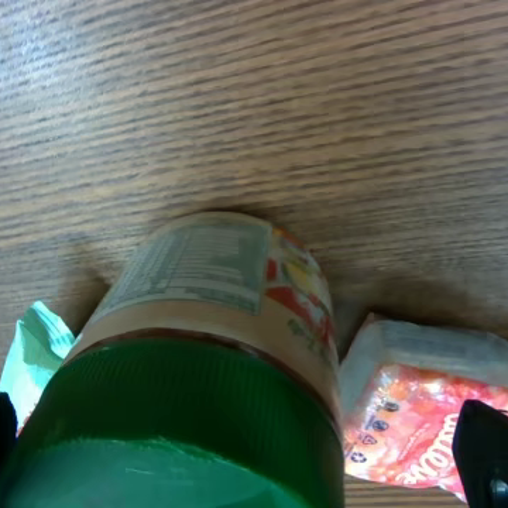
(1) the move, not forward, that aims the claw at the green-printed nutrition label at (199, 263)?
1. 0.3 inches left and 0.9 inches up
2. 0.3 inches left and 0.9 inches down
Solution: 1
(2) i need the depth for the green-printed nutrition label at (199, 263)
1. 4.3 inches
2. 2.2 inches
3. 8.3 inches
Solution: 1
